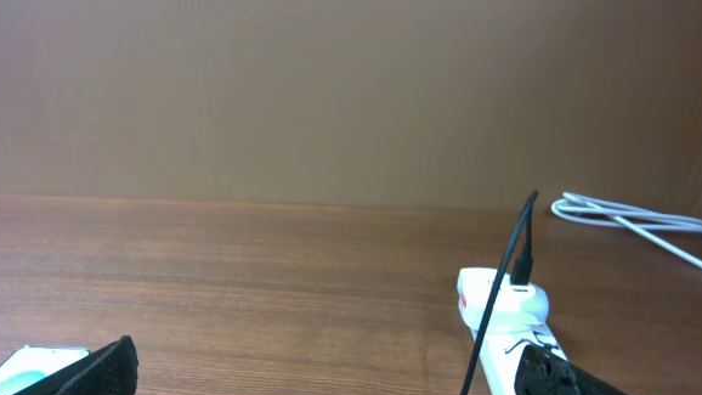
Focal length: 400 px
Based on the hand-eye camera, up or down to aim at the phone near [33, 362]?
Down, as the camera sees it.
How much more forward travel do the fingers need to be level with the phone near [33, 362]? Roughly is fine.
7 inches in the pointing direction.
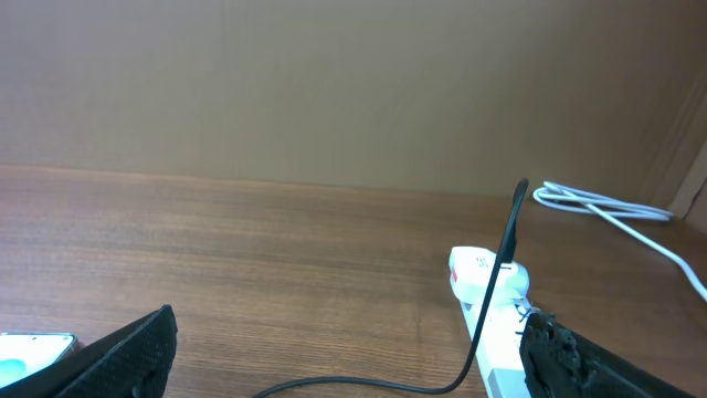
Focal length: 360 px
Based on the hand-eye camera, up or down to aim at the phone near [30, 349]?
Down, as the camera sees it.
How much more forward travel do the fingers need to be level with the phone near [30, 349]? Roughly is fine.
5 inches in the pointing direction.
